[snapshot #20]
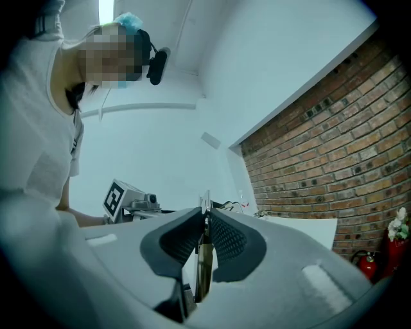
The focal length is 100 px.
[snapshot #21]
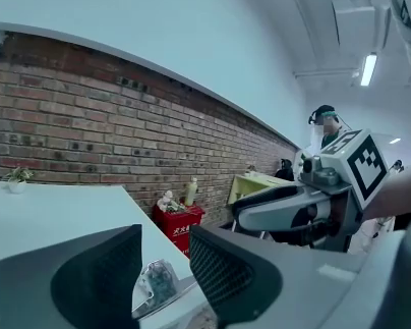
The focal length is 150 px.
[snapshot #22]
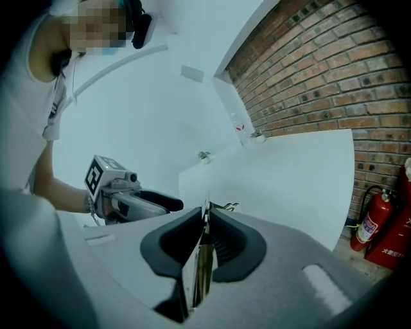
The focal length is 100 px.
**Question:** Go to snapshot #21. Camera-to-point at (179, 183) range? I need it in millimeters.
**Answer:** 1191 mm

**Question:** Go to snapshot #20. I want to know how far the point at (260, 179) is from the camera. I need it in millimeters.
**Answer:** 818 mm

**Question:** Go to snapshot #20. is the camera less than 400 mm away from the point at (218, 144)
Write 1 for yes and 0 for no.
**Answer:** 0

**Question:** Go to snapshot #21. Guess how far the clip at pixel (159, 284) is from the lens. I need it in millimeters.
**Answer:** 215 mm

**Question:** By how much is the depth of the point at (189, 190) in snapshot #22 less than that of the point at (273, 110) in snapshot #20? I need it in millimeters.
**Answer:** 122 mm

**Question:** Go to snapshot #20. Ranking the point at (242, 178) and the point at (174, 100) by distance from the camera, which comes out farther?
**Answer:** The point at (174, 100)

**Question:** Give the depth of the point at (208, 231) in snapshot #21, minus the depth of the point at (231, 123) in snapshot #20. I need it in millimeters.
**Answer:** -765 mm

